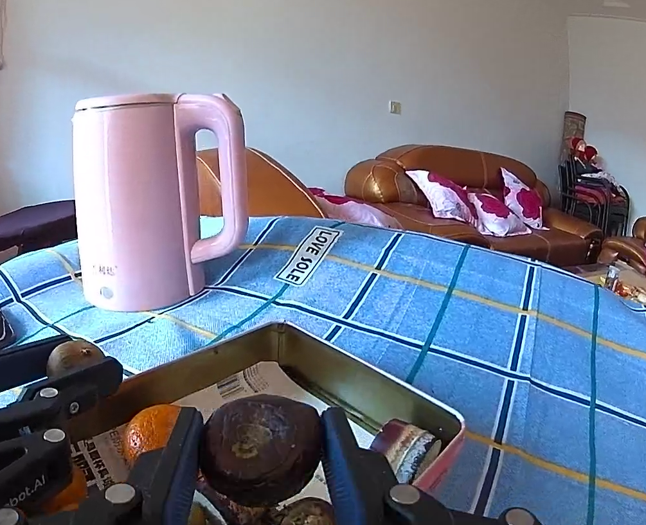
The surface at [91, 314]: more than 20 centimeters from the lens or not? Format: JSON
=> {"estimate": true}
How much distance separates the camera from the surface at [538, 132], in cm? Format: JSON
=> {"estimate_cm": 336.1}
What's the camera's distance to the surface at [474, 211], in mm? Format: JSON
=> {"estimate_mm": 2295}
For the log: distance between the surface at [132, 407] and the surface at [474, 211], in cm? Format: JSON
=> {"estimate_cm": 238.0}
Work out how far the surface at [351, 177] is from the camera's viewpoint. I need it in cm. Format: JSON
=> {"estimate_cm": 254.9}
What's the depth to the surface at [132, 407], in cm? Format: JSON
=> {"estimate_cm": 19.6}
